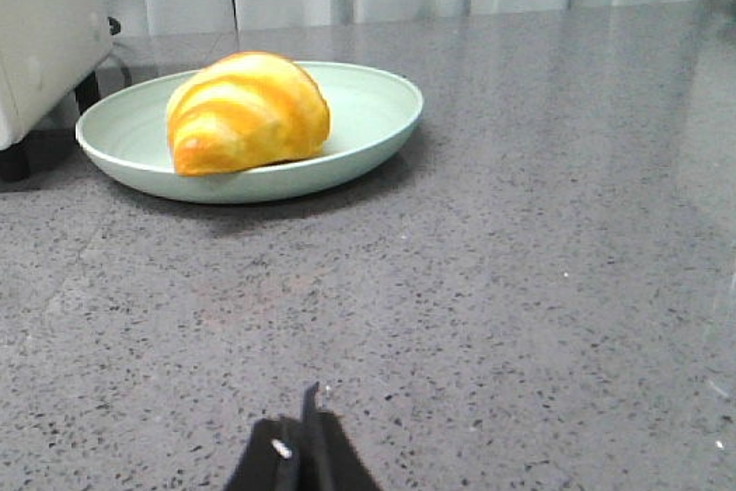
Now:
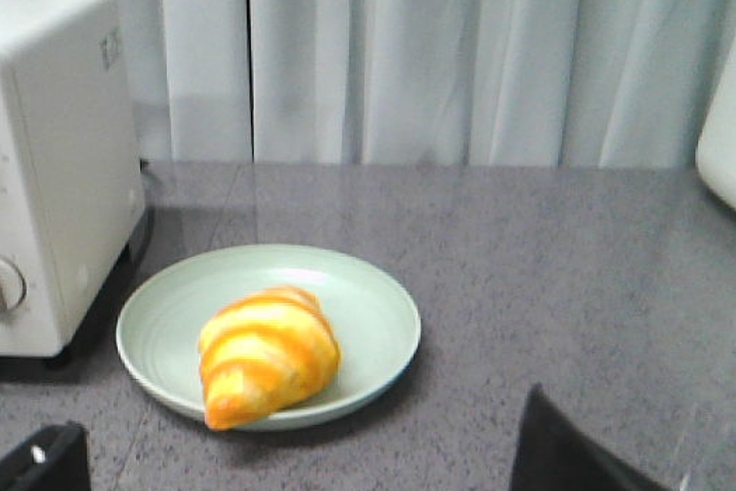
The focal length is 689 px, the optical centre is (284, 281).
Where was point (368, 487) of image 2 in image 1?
[369, 241]
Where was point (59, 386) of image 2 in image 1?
[17, 193]
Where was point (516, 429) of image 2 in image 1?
[539, 187]
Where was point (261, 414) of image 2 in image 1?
[239, 164]
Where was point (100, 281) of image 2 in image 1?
[60, 91]
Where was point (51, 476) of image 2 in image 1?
on the gripper
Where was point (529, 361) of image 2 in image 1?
[550, 138]
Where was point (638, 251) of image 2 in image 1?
[664, 56]
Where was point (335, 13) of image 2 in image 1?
out of view
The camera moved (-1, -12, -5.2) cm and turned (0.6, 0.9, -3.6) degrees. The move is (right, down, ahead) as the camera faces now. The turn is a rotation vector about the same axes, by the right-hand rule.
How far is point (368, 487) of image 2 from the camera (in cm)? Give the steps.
Same point in image 1: (369, 241)
Lens distortion: small
Corrected for the turn = (369, 241) rotated by (-0.6, -0.9, 3.6) degrees = (360, 253)
Parallax in y = 253 - 487 = -234 px
Pixels from centre = 253 - 281 = -28 px
Depth = (focal length · move down - pixels from centre · move ahead) / parallax = (689 · (-12) - (-28) · (-5.2)) / (-234) = (-8268 - 145.6) / (-234) = -8413.6 / (-234) = 36.0 cm
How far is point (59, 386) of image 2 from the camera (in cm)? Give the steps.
Same point in image 1: (17, 193)
Lens distortion: small
Corrected for the turn = (17, 193) rotated by (-0.6, -0.9, 3.6) degrees = (11, 183)
Parallax in y = 183 - 386 = -203 px
Pixels from centre = 183 - 281 = -98 px
Depth = (focal length · move down - pixels from centre · move ahead) / parallax = (689 · (-12) - (-98) · (-5.2)) / (-203) = (-8268 - 509.6) / (-203) = -8777.6 / (-203) = 43.2 cm
